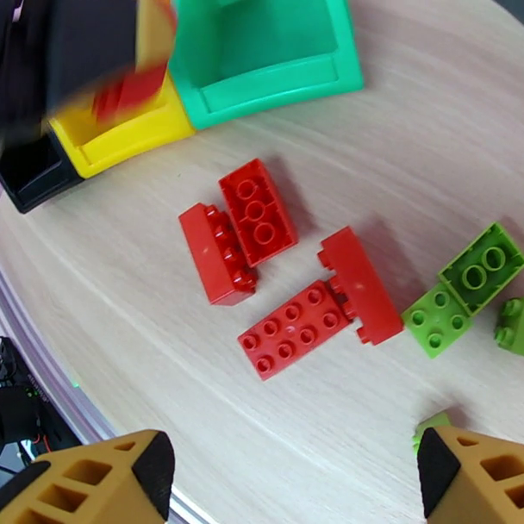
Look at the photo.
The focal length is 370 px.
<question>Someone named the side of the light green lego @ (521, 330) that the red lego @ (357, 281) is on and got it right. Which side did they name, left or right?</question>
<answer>left</answer>
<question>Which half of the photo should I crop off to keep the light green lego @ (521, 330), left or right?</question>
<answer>left</answer>
